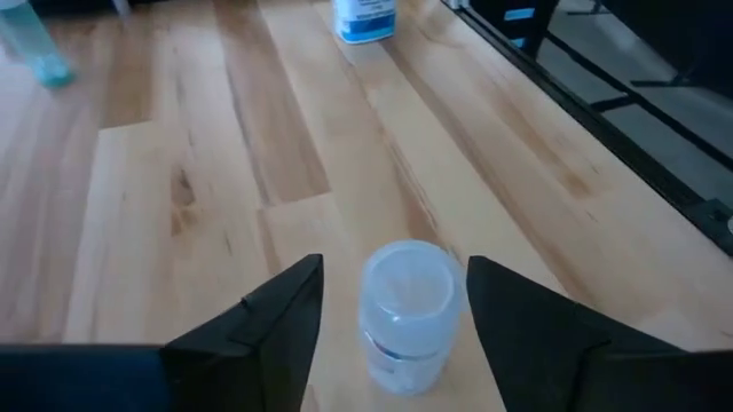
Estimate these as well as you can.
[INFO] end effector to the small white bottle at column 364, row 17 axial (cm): 24.8
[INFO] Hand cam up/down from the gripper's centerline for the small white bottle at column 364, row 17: up
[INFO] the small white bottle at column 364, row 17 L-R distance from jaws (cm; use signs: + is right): -1.5
